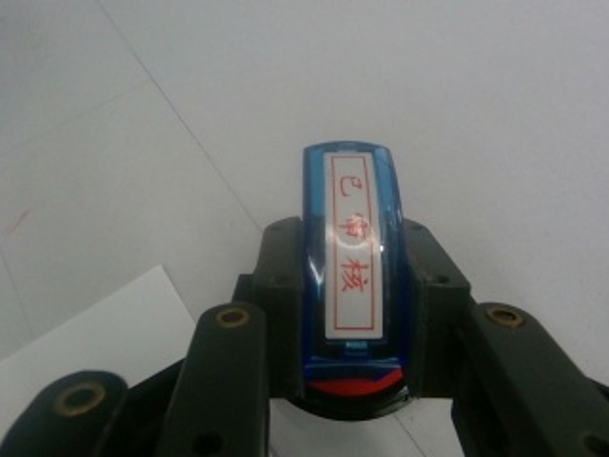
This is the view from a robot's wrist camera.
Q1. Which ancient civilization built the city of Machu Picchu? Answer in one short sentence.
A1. Machu Picchu was built by the Inca.

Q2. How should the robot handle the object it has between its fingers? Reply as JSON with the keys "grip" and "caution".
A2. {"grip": "Hold it firmly by both sides without squeezing too hard", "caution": "Avoid pressing it down until it is where it should be used"}

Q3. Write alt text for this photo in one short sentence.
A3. A black robotic gripper holds a blue stamp with a red-lettered label above a pale surface.

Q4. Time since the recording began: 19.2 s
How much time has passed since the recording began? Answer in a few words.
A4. 19.2 seconds

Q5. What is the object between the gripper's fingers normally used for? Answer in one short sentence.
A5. It looks like a self-inking stamp, which is used to print a fixed mark on paper.

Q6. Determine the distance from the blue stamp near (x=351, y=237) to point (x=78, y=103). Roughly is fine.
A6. 177 mm.

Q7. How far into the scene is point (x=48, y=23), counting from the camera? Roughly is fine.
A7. 229 mm.

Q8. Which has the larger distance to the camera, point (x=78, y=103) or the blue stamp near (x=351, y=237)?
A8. Point (x=78, y=103).

